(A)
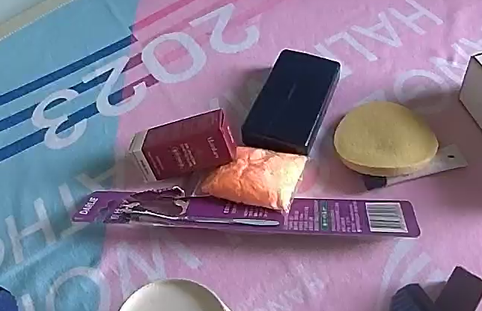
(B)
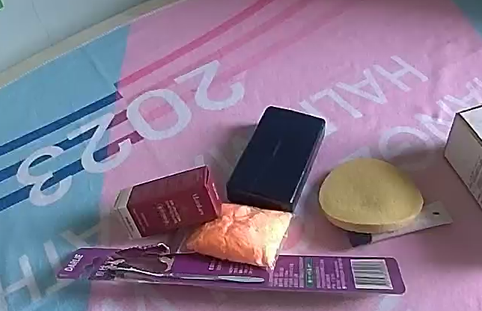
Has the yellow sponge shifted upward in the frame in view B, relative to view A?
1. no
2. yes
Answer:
1. no
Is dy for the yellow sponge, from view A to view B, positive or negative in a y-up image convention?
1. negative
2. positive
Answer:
1. negative
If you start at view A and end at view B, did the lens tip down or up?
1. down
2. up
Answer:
2. up
